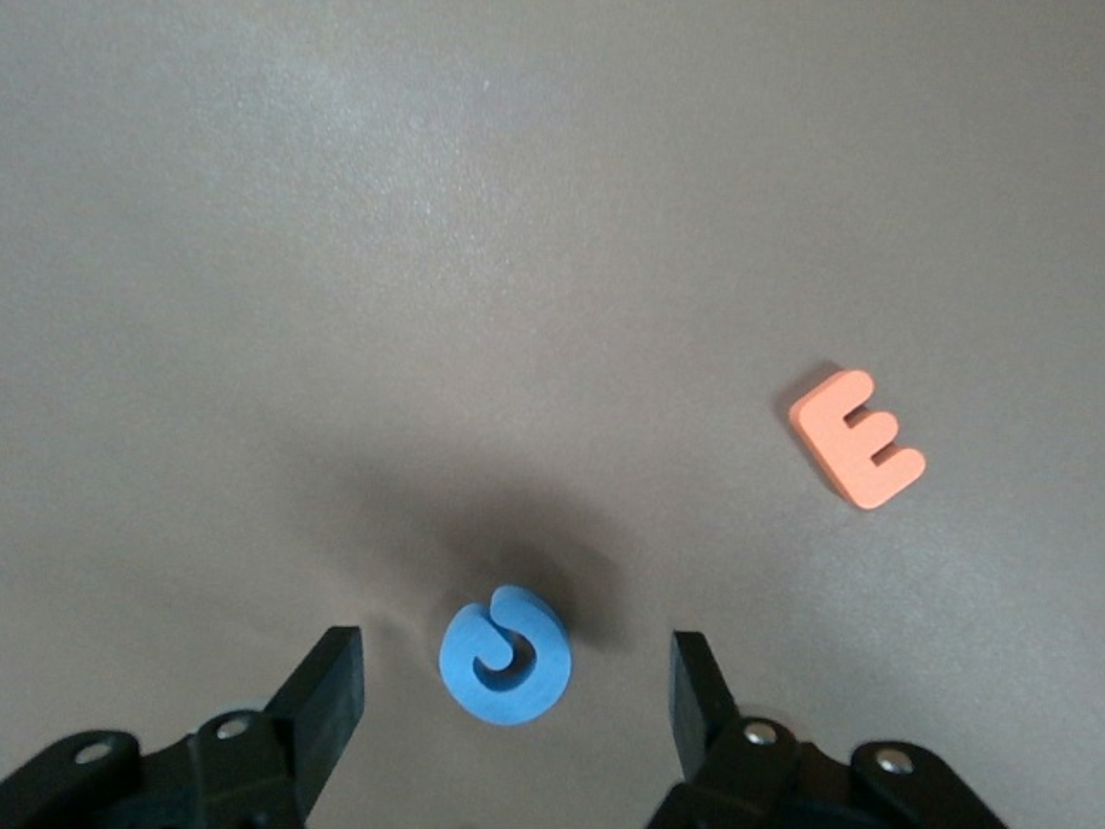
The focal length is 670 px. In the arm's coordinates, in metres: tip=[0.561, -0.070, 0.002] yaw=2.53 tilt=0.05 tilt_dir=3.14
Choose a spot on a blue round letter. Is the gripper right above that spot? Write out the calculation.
Blue round letter: pixel (503, 657)
Spot straight below the gripper: (515, 673)
Error right in the picture ~ -0.003 m
Error up in the picture ~ 0.004 m
Picture right, in the arm's axes = (cos(yaw), sin(yaw)) = (cos(2.53), sin(2.53)) = (-0.819, 0.574)
Picture up, in the arm's axes = (-sin(yaw), cos(yaw)) = (-0.574, -0.819)
Move = error right * picture right + error up * picture up = -0.003 * (-0.819, 0.574) + 0.004 * (-0.574, -0.819) = (0.000, -0.005) m
Target = tip + move = (0.561, -0.070) + (0.000, -0.005) = (0.561, -0.075) m
Distance to move = sqrt(0.000**2 + (-0.005)**2) = 0.005 m
Lined up (within 0.02 m)? 0.005 < 0.02, so yes
